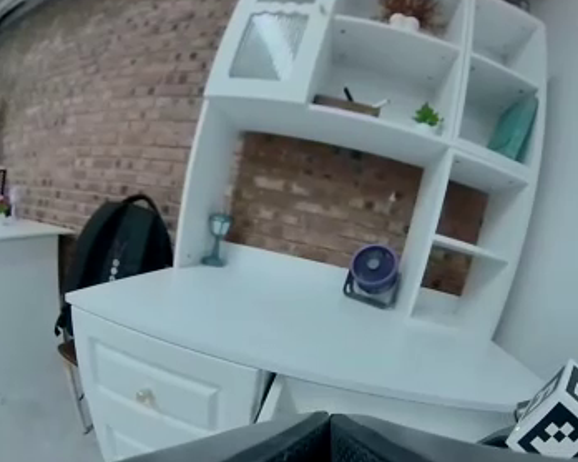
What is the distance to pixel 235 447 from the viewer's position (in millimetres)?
61

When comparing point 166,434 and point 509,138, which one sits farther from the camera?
point 509,138

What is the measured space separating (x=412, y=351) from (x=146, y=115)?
1.370 metres

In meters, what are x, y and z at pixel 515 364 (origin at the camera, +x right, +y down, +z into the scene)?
(0.546, 0.297, 0.398)

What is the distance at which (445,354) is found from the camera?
0.421m

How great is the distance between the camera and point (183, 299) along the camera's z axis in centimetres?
49.6

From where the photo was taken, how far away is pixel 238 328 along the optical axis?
411mm

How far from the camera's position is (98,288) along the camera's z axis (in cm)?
45.9

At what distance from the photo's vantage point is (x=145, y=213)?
31.06 inches

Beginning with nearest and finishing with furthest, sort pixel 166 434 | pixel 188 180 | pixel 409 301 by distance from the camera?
pixel 166 434
pixel 409 301
pixel 188 180

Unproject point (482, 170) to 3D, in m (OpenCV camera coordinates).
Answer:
(0.552, -0.206, 0.621)

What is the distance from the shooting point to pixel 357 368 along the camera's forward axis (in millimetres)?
334

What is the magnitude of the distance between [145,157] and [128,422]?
1060 millimetres

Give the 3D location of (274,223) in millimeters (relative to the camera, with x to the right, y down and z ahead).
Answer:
(-55, -30, 995)

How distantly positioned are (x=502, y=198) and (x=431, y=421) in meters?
0.753

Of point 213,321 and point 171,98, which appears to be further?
point 171,98

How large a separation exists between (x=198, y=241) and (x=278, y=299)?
37.6cm

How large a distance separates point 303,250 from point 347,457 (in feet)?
2.983

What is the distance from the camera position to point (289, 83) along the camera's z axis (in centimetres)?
66.3

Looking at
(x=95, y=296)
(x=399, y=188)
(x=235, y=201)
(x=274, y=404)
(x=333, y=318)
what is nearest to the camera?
(x=274, y=404)

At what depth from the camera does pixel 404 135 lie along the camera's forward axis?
0.652m

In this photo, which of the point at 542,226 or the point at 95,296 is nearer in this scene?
the point at 95,296

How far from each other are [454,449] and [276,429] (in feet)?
0.212
